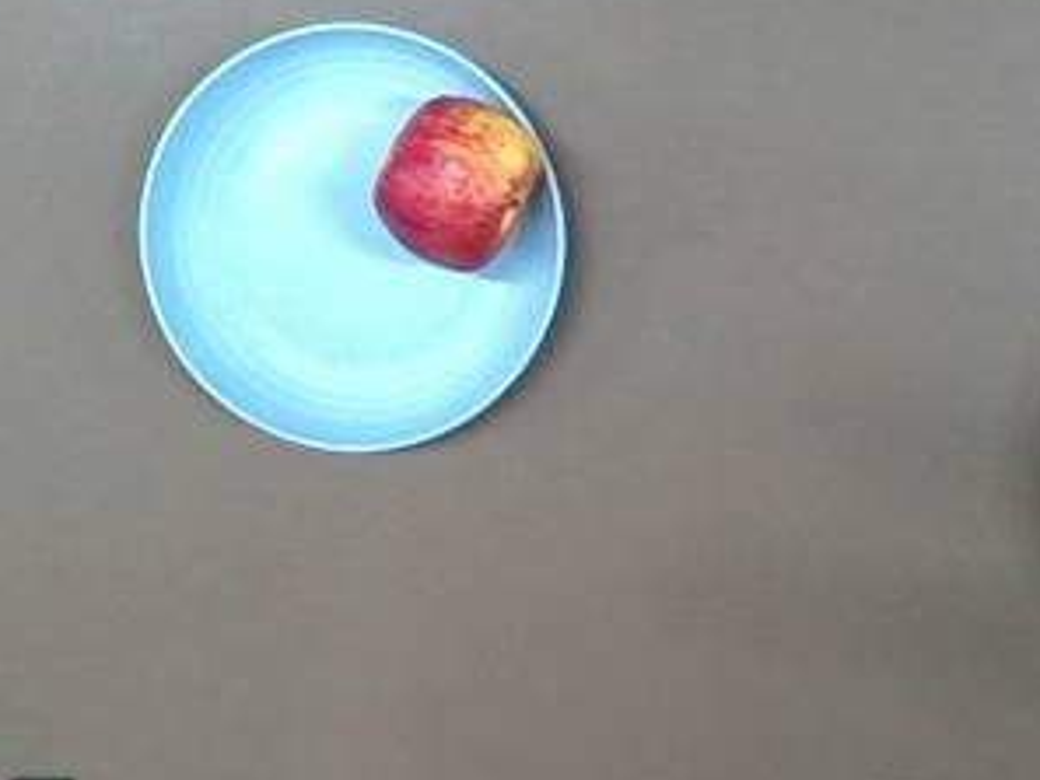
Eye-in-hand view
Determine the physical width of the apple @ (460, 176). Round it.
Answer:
Around 6cm
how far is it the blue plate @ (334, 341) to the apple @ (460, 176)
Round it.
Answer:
Around 13cm
